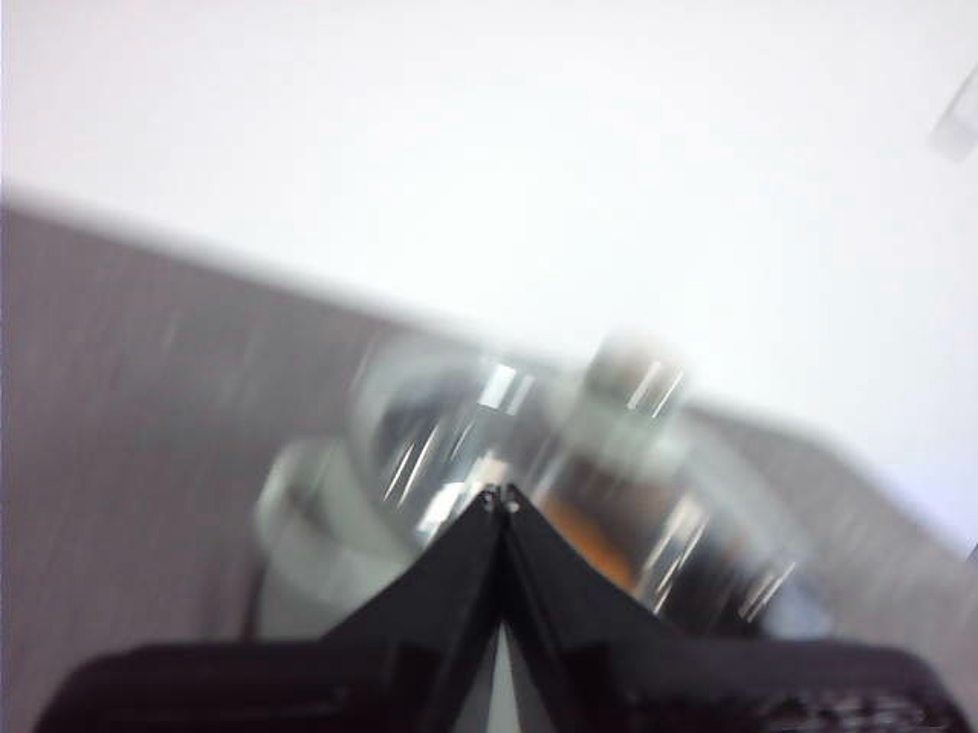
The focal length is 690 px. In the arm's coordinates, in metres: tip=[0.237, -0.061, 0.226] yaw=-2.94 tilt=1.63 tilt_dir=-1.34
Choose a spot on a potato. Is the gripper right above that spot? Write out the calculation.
Potato: pixel (589, 535)
Going straight down, the gripper lands: below the image
Gap right in the image ~ 0.100 m
Gap up in the image ~ 0.229 m
Image right, in the arm's axes = (cos(yaw), sin(yaw)) = (cos(-2.94), sin(-2.94)) = (-0.980, -0.200)
Image up, in the arm's axes = (-sin(yaw), cos(yaw)) = (0.200, -0.980)
Move = gap right * image right + gap up * image up = 0.100 * (-0.980, -0.200) + 0.229 * (0.200, -0.980) = (-0.052, -0.244) m
Goal = tip + move = (0.237, -0.061) + (-0.052, -0.244) = (0.185, -0.305) m
Distance to move = sqrt((-0.052)**2 + (-0.244)**2) = 0.249 m
Lined up (within 0.02 m)? 0.249 >= 0.02, so no
